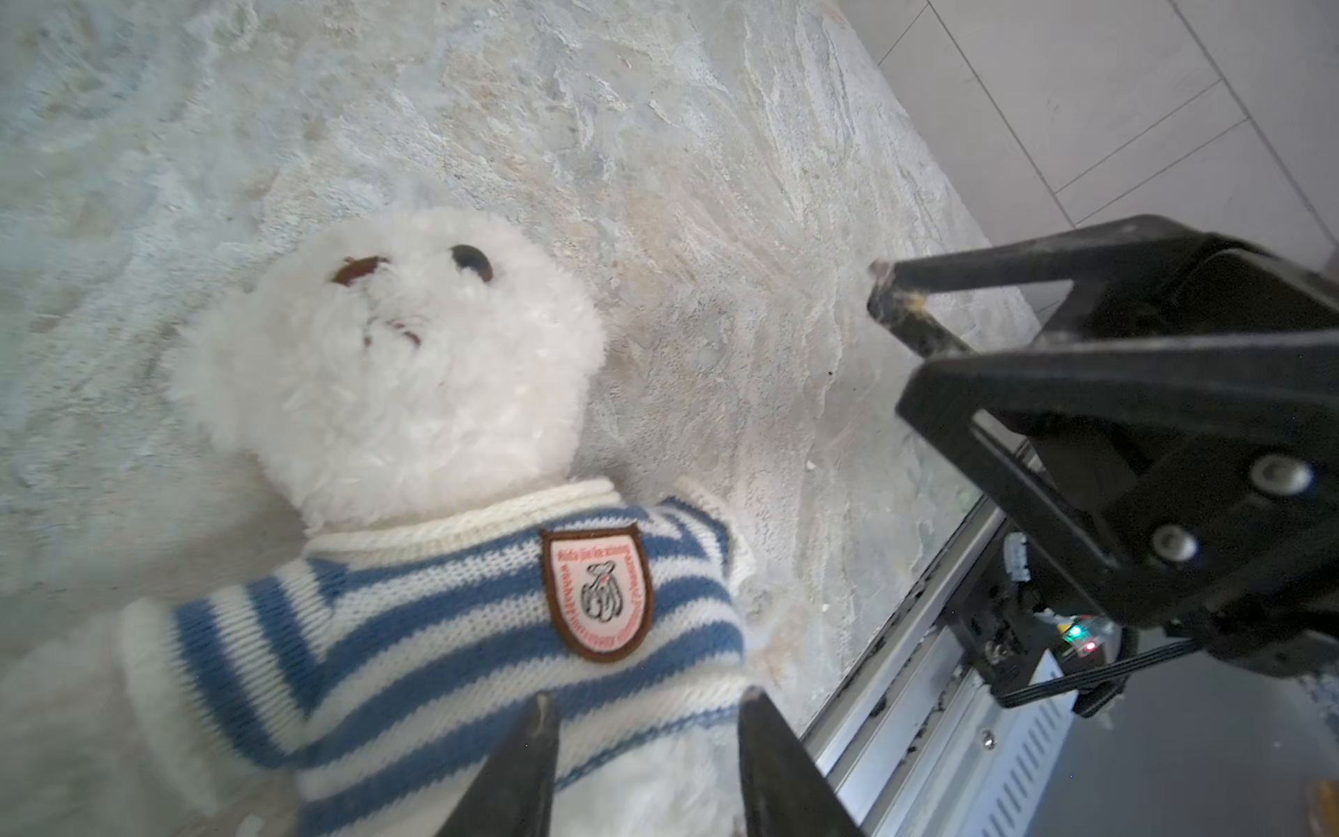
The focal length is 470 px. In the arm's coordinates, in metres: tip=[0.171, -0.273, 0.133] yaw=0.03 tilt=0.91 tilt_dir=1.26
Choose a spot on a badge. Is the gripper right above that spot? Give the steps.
Badge: at (597, 589)
Where the gripper would land: (598, 702)
Error right in the picture ≈ 0.001 m
Error up in the picture ≈ 0.026 m
Picture right, in the arm's axes = (cos(yaw), sin(yaw)) = (cos(0.03), sin(0.03)) = (1.000, 0.030)
Picture up, in the arm's axes = (-sin(yaw), cos(yaw)) = (-0.030, 1.000)
Move = error right * picture right + error up * picture up = 0.001 * (1.000, 0.030) + 0.026 * (-0.030, 1.000) = (0.000, 0.026) m
Target = tip + move = (0.171, -0.273) + (0.000, 0.026) = (0.171, -0.247) m
Length of the move = sqrt(0.000^2 + 0.026^2) = 0.026 m
Lined up (within 0.02 m)? 0.026 >= 0.02, so no
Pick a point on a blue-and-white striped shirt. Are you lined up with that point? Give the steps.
Blue-and-white striped shirt: at (450, 637)
Where the gripper would land: (598, 702)
Error right in the picture ≈ -0.036 m
Error up in the picture ≈ 0.015 m
Picture right, in the arm's axes = (cos(yaw), sin(yaw)) = (cos(0.03), sin(0.03)) = (1.000, 0.030)
Picture up, in the arm's axes = (-sin(yaw), cos(yaw)) = (-0.030, 1.000)
Move = error right * picture right + error up * picture up = -0.036 * (1.000, 0.030) + 0.015 * (-0.030, 1.000) = (-0.036, 0.014) m
Target = tip + move = (0.171, -0.273) + (-0.036, 0.014) = (0.135, -0.259) m
Length of the move = sqrt((-0.036)^2 + 0.014^2) = 0.039 m
Lined up (within 0.02 m)? 0.039 >= 0.02, so no
